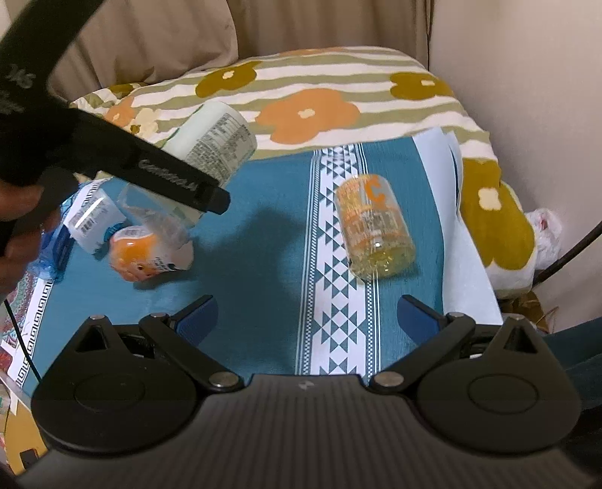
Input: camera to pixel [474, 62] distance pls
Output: 27.1 in
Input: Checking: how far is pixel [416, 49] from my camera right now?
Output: 39.7 in
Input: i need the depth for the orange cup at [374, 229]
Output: 8.7 in
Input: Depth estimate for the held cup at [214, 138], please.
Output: 6.9 in
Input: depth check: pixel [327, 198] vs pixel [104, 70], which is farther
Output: pixel [104, 70]
